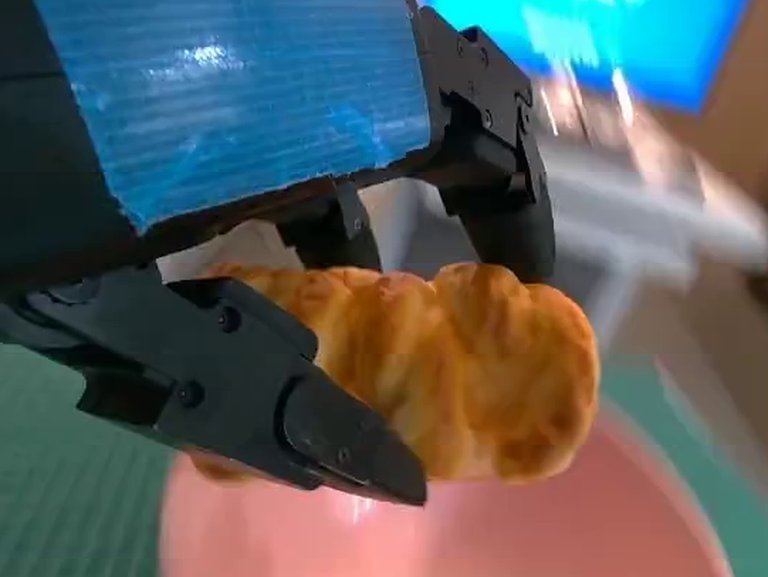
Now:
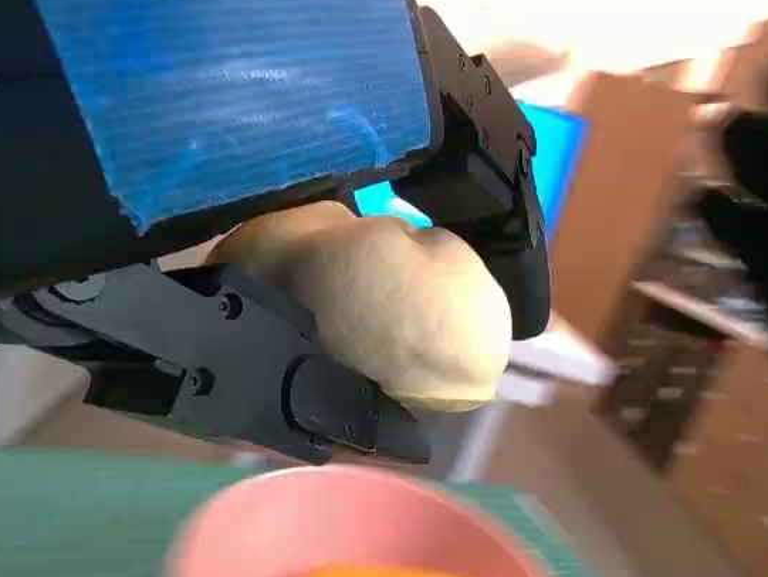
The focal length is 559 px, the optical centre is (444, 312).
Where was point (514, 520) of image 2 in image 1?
[659, 415]
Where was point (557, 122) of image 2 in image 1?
out of view
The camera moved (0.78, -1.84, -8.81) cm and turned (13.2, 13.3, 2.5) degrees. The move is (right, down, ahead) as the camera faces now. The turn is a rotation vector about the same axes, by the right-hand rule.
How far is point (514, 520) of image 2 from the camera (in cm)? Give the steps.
Match in image 1: (659, 415)
Lens distortion: small
Corrected for the turn = (659, 415) rotated by (-13.2, -13.3, -2.5) degrees = (536, 539)
Parallax in x = 536 − 514 = 22 px
Pixels from centre = 536 − 444 = 92 px
Depth = (focal length × move right − pixels from centre × move ahead) ÷ parallax = (559 × 0.78 − 92 × (-8.81)) ÷ 22 = (436.02 − (-810.52)) ÷ 22 = 1246.54 ÷ 22 = 56.7 cm
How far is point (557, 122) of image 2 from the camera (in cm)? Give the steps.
Match in image 1: out of view, so can't triangulate
Depth by eye ≈ 135.2 cm
